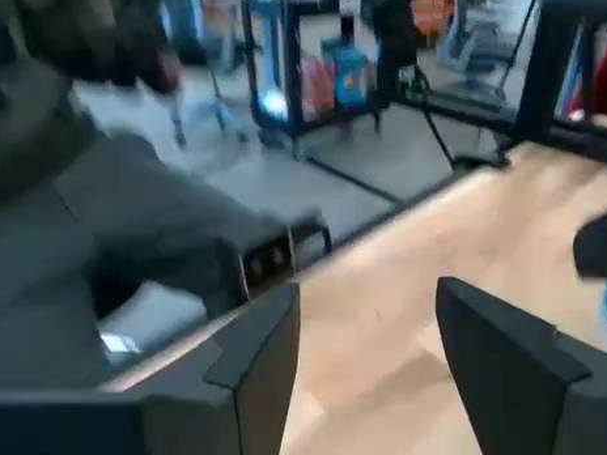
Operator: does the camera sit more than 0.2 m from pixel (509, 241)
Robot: Yes
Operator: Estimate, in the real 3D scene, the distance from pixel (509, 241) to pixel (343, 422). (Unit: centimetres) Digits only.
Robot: 23.6
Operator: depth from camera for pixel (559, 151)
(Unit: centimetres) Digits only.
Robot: 54.0
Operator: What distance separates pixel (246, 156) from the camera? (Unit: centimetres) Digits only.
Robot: 255.8
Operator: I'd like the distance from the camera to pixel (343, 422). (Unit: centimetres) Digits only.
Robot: 22.9
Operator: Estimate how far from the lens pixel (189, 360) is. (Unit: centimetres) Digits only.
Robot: 6.5
